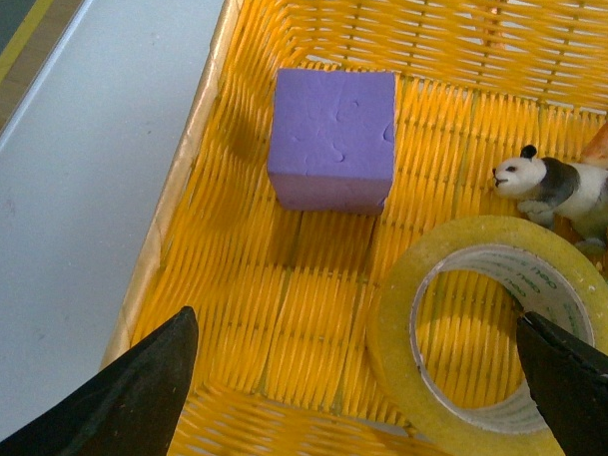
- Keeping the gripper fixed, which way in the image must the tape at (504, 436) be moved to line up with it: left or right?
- left
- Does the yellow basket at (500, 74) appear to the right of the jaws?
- yes
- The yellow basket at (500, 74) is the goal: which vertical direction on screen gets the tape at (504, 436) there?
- up
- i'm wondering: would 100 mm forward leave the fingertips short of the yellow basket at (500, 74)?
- yes
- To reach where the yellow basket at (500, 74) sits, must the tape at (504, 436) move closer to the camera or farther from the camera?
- farther
